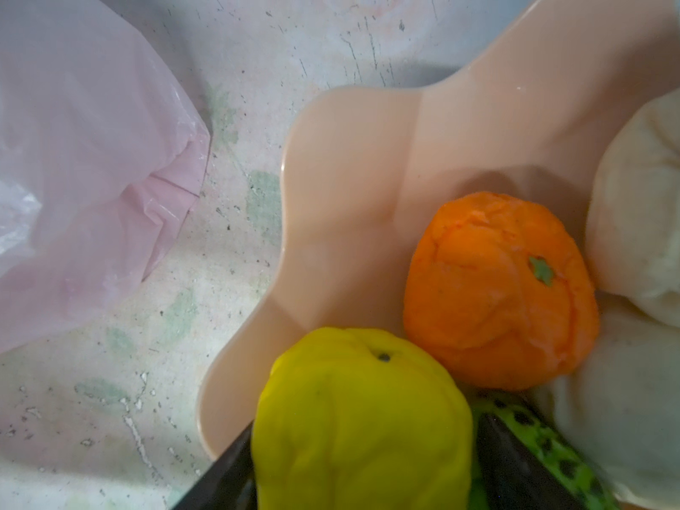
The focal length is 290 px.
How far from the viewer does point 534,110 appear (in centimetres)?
10.3

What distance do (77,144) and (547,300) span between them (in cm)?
16.3

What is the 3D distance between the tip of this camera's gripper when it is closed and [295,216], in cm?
7.2

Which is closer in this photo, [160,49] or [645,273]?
[645,273]

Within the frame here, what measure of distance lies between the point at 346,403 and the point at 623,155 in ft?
0.360

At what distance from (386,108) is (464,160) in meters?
0.040

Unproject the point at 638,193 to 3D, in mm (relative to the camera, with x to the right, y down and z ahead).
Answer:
(88, -17, 77)

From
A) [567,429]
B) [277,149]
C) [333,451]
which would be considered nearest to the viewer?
[333,451]

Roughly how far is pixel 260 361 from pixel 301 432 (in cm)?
5.0

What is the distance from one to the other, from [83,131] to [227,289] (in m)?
0.088

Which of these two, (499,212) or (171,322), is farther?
(171,322)

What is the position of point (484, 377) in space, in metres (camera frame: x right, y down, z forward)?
(0.047, 0.037, 0.087)

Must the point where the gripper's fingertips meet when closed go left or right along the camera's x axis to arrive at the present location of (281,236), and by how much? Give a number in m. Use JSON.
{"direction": "left", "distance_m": 0.041}

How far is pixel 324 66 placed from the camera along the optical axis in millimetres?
162

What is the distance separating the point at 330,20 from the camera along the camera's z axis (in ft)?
0.531

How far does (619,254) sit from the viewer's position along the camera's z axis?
0.266ft

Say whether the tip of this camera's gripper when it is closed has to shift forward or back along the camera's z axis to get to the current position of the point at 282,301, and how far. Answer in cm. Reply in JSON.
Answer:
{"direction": "forward", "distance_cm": 2.4}

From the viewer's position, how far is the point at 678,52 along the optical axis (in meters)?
0.085

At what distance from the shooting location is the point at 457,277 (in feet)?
0.294

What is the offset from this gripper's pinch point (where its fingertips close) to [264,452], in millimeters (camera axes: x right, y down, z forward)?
(-27, -9, -22)

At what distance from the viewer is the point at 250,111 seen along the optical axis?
6.68 inches

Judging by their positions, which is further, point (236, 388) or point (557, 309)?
point (236, 388)

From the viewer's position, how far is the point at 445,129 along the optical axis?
11.0 cm

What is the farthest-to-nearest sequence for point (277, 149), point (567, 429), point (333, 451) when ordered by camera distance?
point (277, 149) > point (567, 429) > point (333, 451)

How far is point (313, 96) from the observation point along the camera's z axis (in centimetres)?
16.4

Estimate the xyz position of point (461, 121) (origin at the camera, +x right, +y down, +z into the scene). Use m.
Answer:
(0.047, -0.048, 0.108)

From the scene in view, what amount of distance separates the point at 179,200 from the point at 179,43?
82 millimetres
